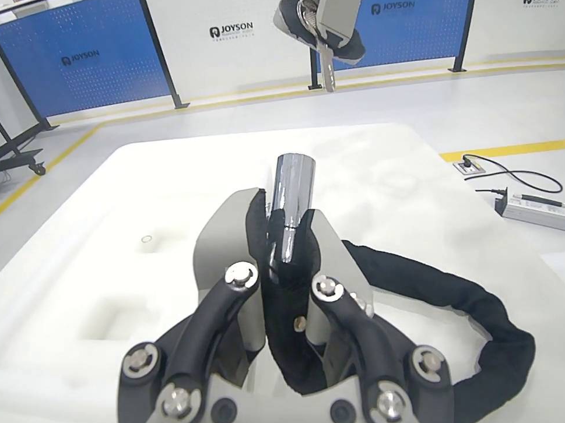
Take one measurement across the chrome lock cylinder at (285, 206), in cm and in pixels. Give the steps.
Real size ~ 1.7 cm
Endpoints: (271, 205), (307, 209)
Size in the image = sqrt((307 - 271)**2 + (209 - 205)**2) = 36 px
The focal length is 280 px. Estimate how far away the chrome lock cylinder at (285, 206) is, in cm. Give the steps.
Distance from the camera = focal length * real size / size in the image = 280 * 1.7 / 36 = 13.2 cm
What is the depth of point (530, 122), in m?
1.837
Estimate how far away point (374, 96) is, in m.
2.576
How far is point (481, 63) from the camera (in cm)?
286.5
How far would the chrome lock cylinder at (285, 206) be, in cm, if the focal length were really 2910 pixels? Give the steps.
Distance from the camera = focal length * real size / size in the image = 2910 * 1.7 / 36 = 137.4 cm
